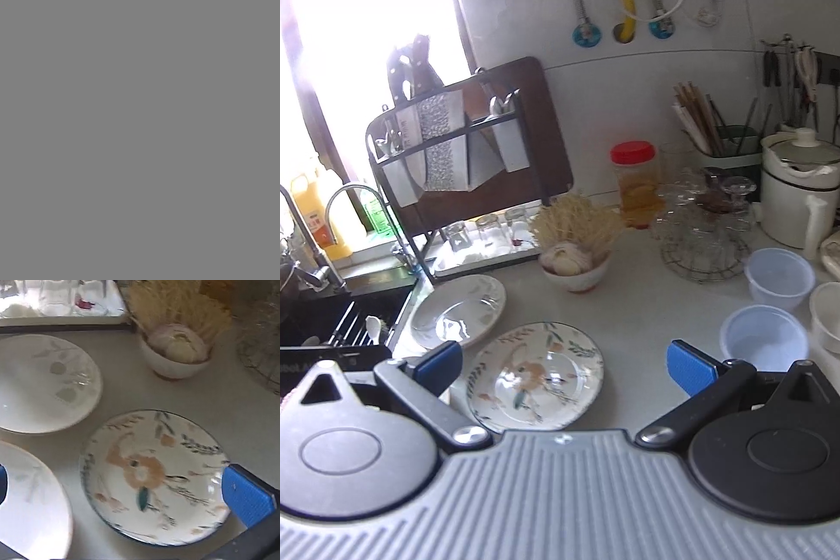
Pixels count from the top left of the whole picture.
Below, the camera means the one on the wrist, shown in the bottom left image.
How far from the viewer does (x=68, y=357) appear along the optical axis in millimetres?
482

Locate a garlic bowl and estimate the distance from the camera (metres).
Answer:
[177, 355], 0.460 metres

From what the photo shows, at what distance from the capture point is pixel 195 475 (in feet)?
1.374

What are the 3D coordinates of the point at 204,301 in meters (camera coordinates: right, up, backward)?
(0.105, 0.187, -0.512)

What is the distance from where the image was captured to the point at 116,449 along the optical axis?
41.7cm

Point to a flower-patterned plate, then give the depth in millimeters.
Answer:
(155, 476), 405 millimeters

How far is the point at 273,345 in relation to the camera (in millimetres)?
529

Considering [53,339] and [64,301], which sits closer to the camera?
[53,339]

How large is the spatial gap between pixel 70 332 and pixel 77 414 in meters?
0.187

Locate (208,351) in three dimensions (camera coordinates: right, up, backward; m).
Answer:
(0.096, 0.094, -0.462)

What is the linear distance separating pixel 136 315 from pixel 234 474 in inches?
15.72

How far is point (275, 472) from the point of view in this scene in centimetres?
45.9

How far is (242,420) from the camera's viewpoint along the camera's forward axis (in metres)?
0.510

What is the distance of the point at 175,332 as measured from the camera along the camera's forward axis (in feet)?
1.479

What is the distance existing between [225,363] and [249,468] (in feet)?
0.705

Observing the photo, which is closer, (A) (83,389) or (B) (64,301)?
(A) (83,389)

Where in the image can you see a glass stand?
(279, 351)

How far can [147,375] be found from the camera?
1.723 ft

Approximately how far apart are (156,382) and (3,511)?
296mm

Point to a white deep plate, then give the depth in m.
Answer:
(30, 503), 0.347 m

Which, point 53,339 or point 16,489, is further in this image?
point 53,339
